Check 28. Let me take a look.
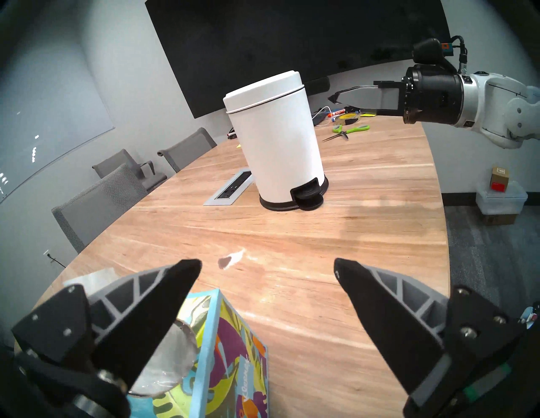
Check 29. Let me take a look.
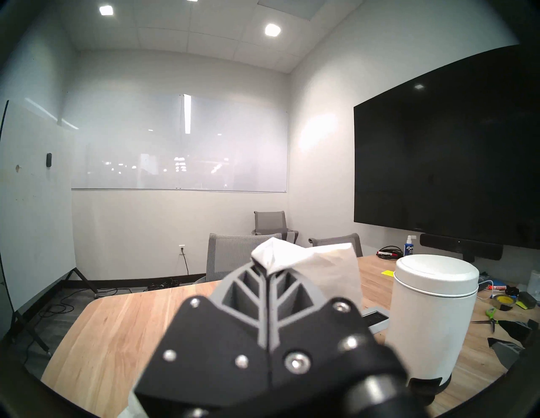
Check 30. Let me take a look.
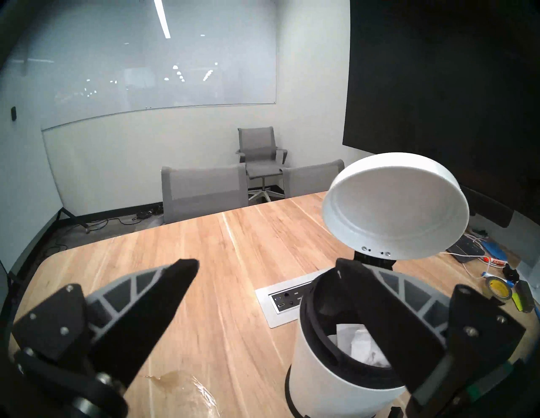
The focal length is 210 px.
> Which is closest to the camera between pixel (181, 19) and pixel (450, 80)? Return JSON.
{"result": "pixel (450, 80)"}
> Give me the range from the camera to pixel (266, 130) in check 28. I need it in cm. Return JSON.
{"result_cm": 37.9}
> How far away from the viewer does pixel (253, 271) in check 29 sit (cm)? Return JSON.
{"result_cm": 10.8}
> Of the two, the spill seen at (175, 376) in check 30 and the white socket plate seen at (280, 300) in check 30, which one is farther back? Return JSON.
{"result": "white socket plate"}
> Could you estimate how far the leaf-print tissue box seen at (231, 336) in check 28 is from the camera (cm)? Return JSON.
{"result_cm": 16.3}
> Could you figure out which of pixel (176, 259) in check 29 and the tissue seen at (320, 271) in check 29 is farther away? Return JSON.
{"result": "pixel (176, 259) in check 29"}
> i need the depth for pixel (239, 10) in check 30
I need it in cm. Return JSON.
{"result_cm": 191.9}
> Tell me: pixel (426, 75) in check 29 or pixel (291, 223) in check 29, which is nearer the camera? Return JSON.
{"result": "pixel (426, 75) in check 29"}
